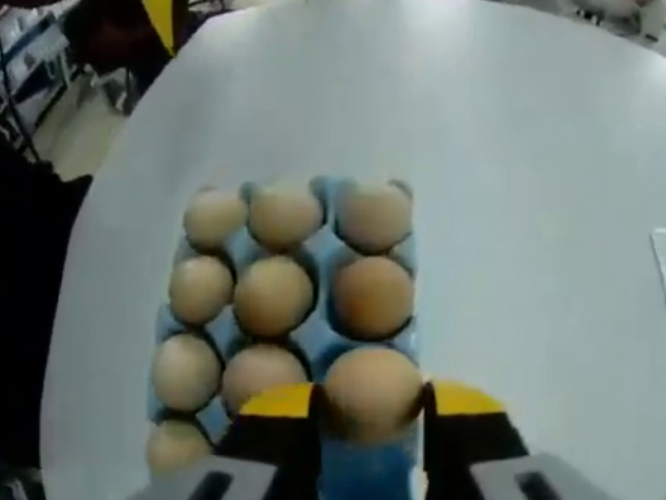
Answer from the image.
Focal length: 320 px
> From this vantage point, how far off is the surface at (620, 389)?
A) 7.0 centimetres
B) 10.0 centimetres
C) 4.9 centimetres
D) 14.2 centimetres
D
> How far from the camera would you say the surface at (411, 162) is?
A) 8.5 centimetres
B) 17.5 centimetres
B
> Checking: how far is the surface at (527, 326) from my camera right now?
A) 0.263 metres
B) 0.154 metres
B
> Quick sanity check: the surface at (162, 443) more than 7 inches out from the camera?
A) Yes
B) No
B
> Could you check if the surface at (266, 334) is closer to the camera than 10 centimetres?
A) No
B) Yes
A
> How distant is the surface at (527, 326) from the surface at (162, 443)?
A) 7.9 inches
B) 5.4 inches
A
